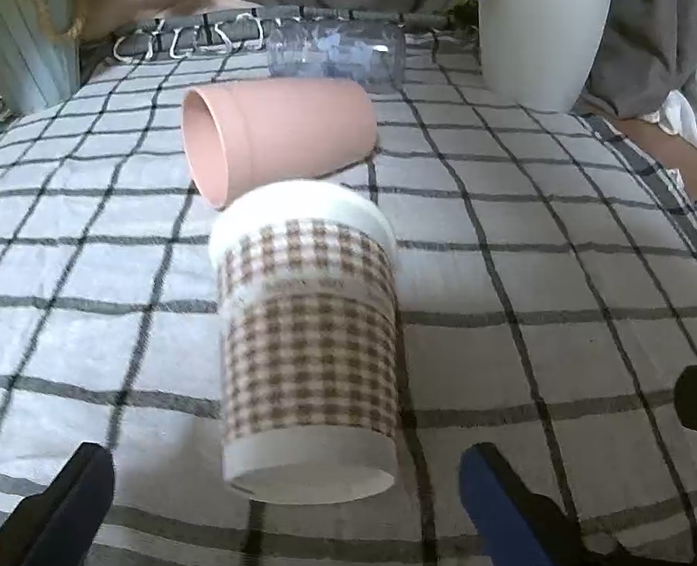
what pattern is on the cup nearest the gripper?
Brown and white gingham

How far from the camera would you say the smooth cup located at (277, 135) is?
Around 9.4 in

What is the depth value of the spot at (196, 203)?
Around 10.5 in

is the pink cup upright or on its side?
The pink cup is lying on its side.

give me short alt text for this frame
Cups on a checked cloth

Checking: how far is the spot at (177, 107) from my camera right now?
Around 15.0 in

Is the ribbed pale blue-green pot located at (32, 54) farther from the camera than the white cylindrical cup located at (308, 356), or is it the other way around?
The ribbed pale blue-green pot

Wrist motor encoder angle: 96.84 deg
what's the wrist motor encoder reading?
The wrist motor encoder reads 96.84 deg.

